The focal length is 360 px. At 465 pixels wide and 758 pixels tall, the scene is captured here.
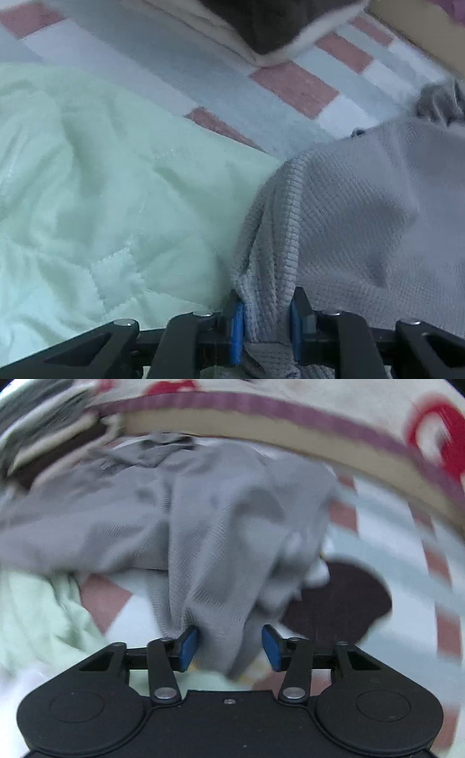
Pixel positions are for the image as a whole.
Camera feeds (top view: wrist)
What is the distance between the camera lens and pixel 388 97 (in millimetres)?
364

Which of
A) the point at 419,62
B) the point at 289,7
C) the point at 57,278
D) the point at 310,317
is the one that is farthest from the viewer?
the point at 419,62

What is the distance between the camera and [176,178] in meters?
0.194

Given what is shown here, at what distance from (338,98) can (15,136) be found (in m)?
0.276

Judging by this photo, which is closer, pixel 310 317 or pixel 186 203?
pixel 310 317

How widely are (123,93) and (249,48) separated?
13.7cm

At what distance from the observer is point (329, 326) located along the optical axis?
0.097 meters

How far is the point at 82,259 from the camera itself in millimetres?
155

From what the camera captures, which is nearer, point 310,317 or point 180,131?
point 310,317

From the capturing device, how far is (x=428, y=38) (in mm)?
507

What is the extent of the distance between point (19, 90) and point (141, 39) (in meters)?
0.141

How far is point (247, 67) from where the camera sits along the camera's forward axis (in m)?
0.317

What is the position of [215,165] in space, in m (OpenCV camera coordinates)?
(-0.010, -0.014, 0.208)

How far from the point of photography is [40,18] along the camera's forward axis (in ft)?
0.955

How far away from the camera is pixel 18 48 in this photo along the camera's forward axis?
258mm

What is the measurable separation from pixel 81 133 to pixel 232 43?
0.176m

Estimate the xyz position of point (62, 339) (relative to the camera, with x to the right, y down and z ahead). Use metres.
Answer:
(-0.073, 0.061, 0.131)
